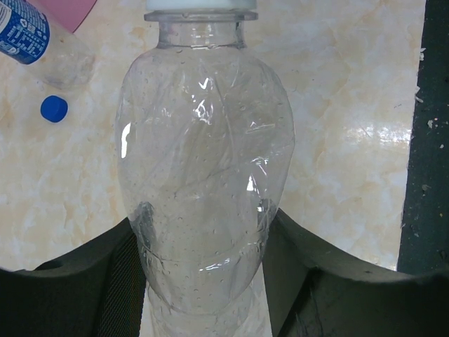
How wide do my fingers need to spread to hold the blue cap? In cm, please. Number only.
3.1
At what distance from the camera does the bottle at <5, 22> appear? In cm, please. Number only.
25.5
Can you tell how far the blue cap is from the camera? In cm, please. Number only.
34.7
